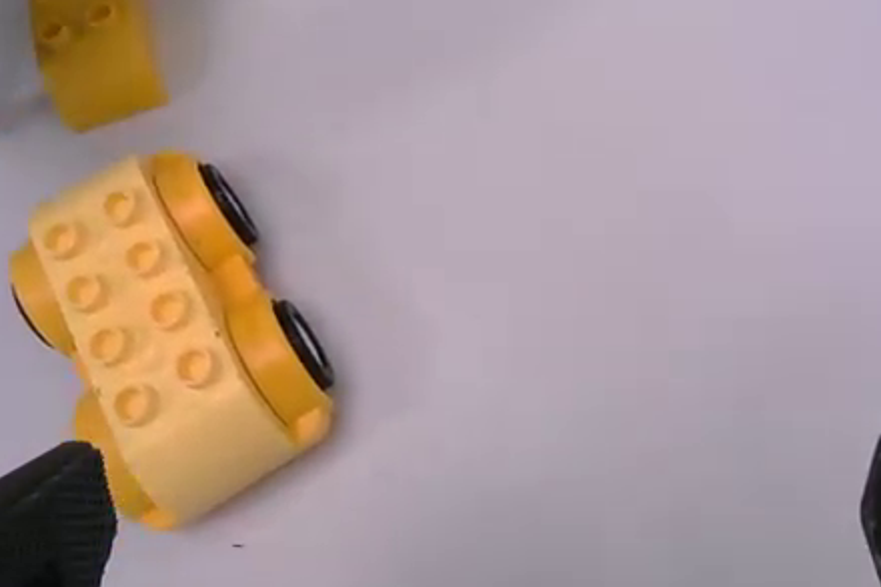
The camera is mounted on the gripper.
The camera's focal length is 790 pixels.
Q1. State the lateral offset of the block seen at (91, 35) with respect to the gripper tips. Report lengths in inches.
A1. 4.8 inches left

